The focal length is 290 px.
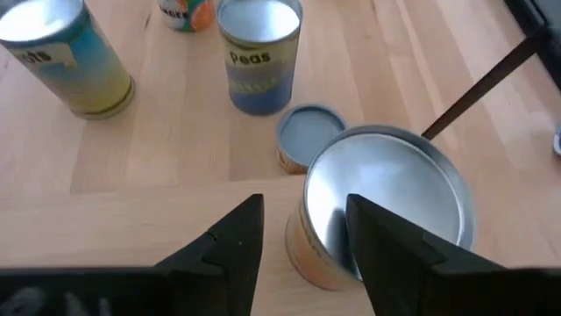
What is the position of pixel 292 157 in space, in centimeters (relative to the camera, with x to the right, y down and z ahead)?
(1.1, 0.1, 24.5)

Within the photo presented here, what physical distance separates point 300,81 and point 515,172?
0.778ft

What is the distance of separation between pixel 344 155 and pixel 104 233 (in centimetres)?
17.3

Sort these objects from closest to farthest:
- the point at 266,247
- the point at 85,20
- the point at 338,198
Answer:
the point at 338,198
the point at 266,247
the point at 85,20

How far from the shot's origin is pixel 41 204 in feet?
0.66

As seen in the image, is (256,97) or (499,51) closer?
(256,97)

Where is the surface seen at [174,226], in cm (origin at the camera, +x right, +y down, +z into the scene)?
(-7.3, 4.9, 19.8)

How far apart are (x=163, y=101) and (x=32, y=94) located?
0.436ft

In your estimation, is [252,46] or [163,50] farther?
[163,50]

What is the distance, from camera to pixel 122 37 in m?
0.33

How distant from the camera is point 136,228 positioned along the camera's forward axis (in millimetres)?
196

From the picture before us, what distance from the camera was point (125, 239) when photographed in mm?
193

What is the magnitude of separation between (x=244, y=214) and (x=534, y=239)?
0.30 m

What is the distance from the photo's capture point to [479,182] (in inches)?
10.77

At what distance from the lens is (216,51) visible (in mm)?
326

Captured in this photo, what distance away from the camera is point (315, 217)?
0.11m

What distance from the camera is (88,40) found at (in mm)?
222
